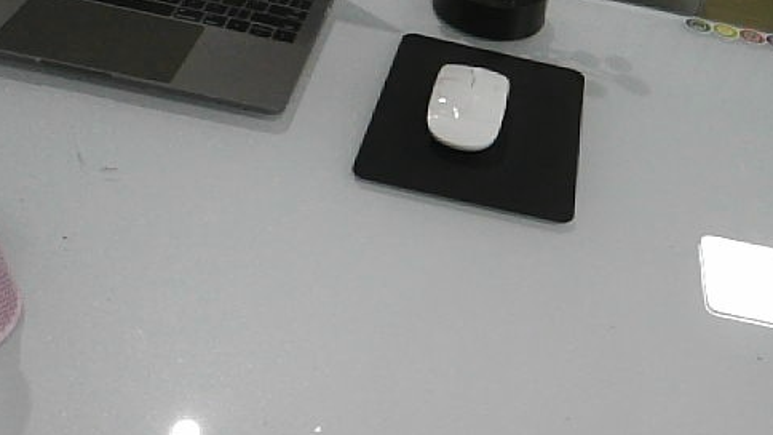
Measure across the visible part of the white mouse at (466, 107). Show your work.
Actual span ≈ 5.8 cm
Edges: (429, 98), (502, 117)
Apparent span = sqrt((502 - 429)^2 + (117 - 98)^2) = 75 px
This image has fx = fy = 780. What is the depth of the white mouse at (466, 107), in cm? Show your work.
Distance = focal length * actual span / apparent span = 780 * 5.8 / 75 = 60.3 cm
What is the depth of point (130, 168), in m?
0.534
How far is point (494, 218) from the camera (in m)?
0.561
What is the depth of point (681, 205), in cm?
60.4
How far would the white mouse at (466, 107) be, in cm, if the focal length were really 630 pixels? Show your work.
Distance = focal length * actual span / apparent span = 630 * 5.8 / 75 = 48.7 cm
